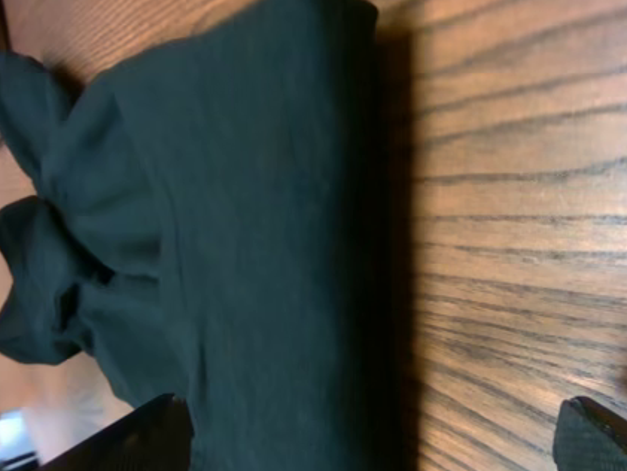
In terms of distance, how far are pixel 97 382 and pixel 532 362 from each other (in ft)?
1.506

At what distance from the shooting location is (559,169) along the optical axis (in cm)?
10.1

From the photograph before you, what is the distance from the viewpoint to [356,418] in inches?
5.51

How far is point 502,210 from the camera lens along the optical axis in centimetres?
11.3

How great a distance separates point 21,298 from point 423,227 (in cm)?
36.3

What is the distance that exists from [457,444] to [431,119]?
0.091m

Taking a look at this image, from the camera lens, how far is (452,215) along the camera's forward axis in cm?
12.6

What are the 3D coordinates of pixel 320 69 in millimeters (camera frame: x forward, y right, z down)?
(124, 2, -42)

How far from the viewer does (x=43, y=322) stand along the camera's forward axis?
36.0 centimetres

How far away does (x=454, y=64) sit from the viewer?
0.394ft

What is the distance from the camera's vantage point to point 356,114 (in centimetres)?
12.7

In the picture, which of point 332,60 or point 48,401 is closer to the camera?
point 332,60

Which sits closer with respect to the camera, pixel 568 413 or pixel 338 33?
pixel 568 413

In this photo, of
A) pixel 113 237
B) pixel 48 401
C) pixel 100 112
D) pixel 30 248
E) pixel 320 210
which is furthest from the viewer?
pixel 48 401

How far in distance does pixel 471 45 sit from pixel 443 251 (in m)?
0.053

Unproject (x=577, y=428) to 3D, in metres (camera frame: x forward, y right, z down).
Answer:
(0.080, 0.047, 0.035)

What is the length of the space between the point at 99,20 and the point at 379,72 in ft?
0.915

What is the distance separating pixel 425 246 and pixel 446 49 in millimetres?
53

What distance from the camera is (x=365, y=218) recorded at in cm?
13.4

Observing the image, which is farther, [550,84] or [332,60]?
[332,60]

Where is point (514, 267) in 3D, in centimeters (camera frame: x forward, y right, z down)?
(11.2, 4.9, 0.8)

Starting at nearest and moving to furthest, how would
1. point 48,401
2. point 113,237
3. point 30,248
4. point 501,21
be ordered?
point 501,21 → point 113,237 → point 30,248 → point 48,401

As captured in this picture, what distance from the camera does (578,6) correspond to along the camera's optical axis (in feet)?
0.308
